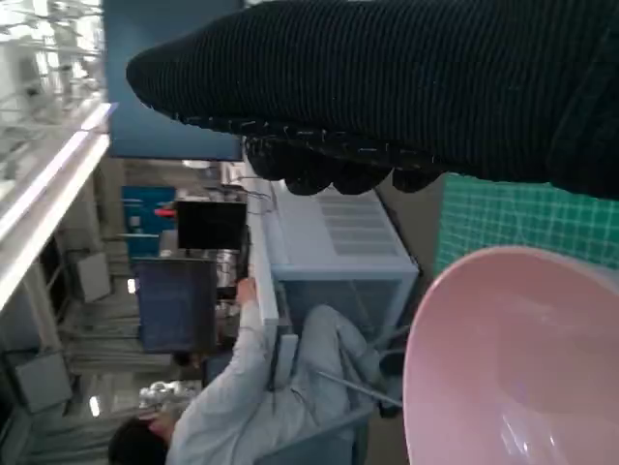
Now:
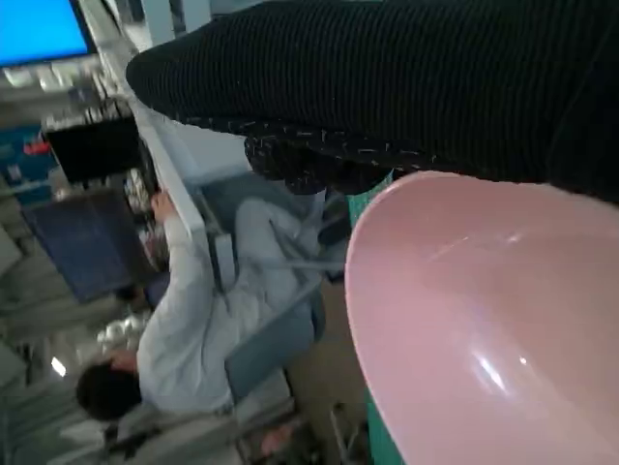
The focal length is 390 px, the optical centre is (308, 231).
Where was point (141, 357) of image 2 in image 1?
[179, 428]
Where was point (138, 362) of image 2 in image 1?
[175, 432]
